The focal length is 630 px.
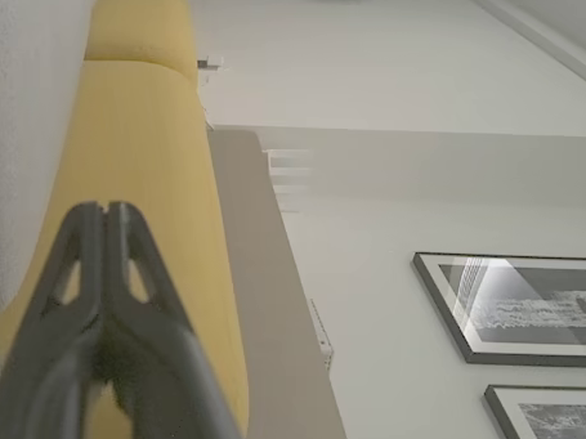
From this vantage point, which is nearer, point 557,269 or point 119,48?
point 119,48

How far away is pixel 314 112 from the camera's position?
90.36 inches

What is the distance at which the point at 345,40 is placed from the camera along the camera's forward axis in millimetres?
2970

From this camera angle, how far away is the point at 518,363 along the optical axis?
1845mm

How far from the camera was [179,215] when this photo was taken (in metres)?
1.125

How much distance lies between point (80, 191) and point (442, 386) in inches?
41.70

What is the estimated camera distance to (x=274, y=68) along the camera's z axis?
258.1 centimetres

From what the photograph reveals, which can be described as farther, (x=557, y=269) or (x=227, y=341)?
(x=557, y=269)

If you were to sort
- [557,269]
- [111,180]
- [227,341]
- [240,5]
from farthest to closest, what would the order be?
[240,5] → [557,269] → [111,180] → [227,341]

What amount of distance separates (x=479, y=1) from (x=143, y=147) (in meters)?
2.862

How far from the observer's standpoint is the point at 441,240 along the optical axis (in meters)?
2.265

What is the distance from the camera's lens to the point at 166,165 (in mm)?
1258

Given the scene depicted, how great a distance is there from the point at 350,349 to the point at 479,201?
95.4 cm

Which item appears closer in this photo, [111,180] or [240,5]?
[111,180]

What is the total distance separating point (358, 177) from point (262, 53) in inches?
30.09

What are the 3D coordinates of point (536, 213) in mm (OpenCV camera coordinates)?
(808, -32, 2499)

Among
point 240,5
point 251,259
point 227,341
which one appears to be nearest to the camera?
point 227,341

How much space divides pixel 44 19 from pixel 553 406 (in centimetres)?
147.4

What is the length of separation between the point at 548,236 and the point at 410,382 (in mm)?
921

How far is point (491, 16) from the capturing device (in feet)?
11.604

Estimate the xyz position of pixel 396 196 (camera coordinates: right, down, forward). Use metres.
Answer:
(0.340, -0.087, 2.399)

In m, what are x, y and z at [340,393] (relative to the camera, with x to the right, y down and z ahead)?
(0.102, 0.414, 1.639)

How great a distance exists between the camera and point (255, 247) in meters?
1.603
